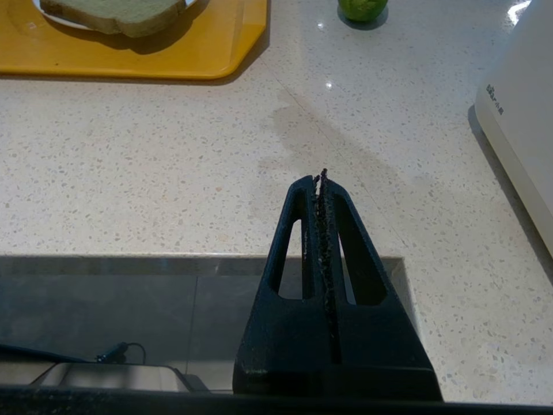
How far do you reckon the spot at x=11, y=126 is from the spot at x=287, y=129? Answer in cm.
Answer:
25.9 centimetres.
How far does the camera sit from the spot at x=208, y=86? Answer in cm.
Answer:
38.4 centimetres.
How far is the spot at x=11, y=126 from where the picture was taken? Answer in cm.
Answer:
34.7 centimetres.
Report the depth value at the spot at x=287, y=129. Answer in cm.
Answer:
35.5 centimetres.
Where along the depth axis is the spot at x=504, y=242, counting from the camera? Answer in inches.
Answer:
11.7 inches.
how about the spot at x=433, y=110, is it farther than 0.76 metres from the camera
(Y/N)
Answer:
N.
